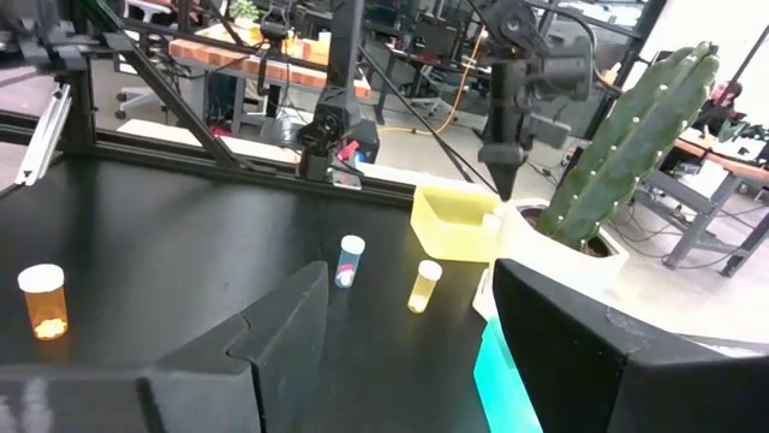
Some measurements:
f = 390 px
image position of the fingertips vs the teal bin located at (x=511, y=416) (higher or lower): Higher.
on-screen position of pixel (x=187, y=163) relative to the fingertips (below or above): Above.
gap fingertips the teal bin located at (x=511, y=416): 27.6 cm.
